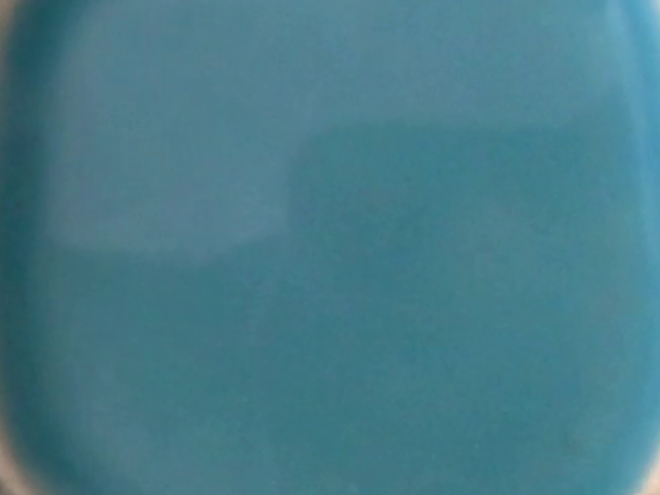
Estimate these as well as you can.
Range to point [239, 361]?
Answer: Its depth is about 0.068 metres.
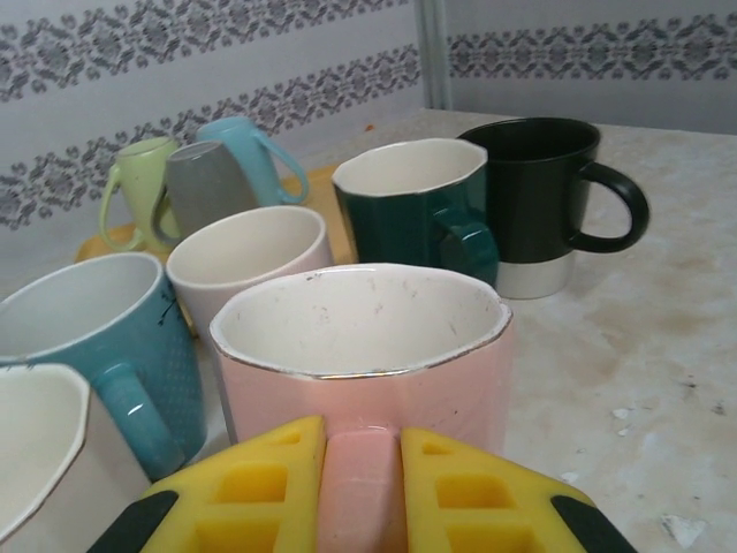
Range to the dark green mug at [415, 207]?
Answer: Its depth is about 0.220 metres.
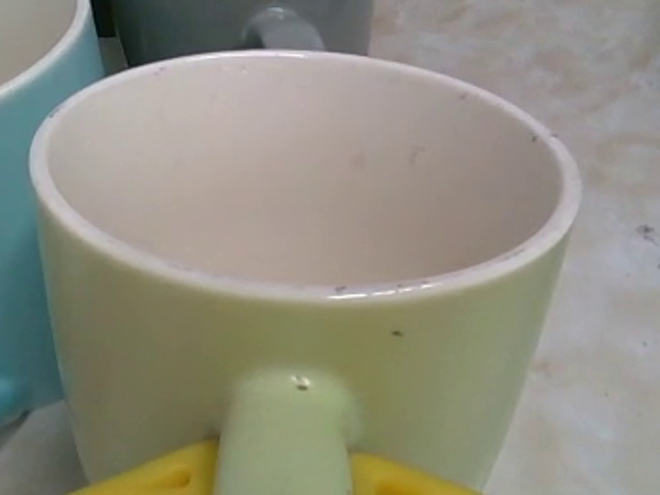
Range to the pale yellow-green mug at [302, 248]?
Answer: Its depth is about 0.157 metres.
